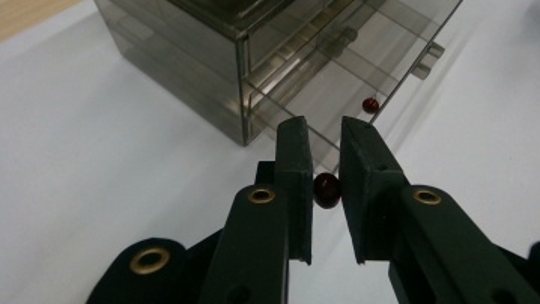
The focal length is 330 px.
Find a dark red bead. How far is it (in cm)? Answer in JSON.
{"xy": [327, 187], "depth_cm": 9.8}
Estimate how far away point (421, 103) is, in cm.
27.1
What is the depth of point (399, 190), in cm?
7.4
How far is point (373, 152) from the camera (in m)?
0.084
